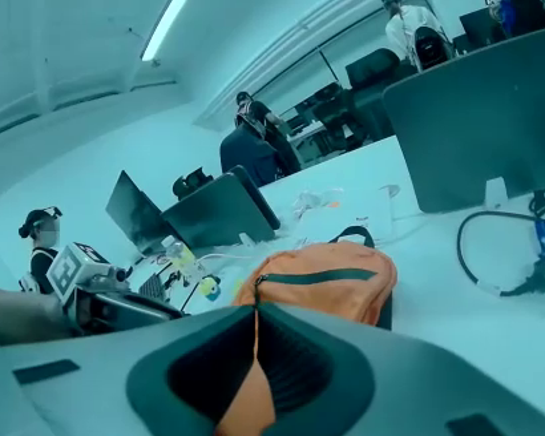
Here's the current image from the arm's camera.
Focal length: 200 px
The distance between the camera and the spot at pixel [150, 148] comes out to 2747 millimetres.
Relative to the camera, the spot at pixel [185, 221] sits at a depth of 823 millimetres.
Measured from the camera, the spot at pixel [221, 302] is 465 millimetres away.
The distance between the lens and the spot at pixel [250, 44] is 2424 millimetres.
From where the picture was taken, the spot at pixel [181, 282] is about 696 millimetres away.
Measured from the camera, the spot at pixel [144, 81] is 2806 millimetres away.
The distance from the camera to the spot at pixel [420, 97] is 228 millimetres.
